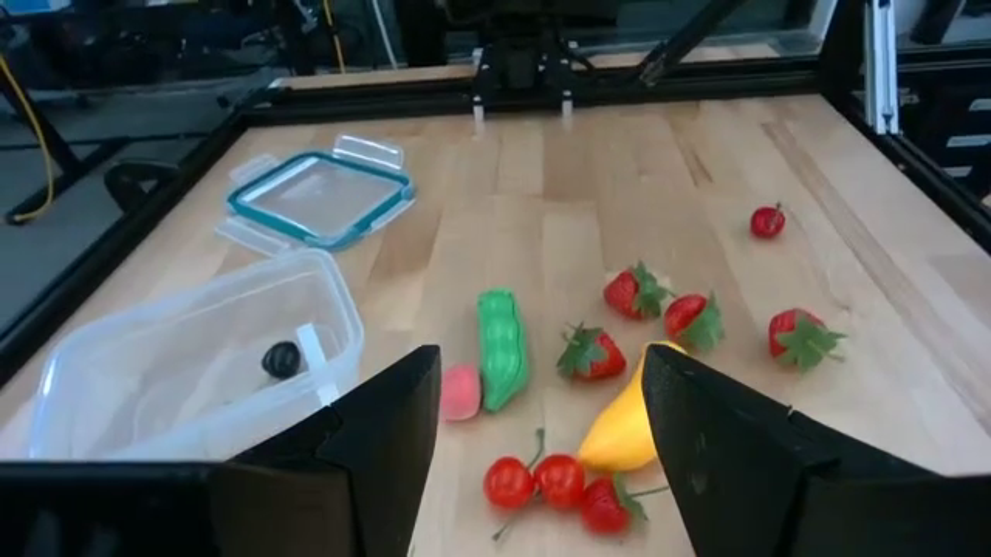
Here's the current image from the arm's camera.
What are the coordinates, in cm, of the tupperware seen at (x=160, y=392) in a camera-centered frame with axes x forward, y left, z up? (33.4, 22.9, -7.3)
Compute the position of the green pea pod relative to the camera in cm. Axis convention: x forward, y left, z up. (32.0, 0.0, -2.3)
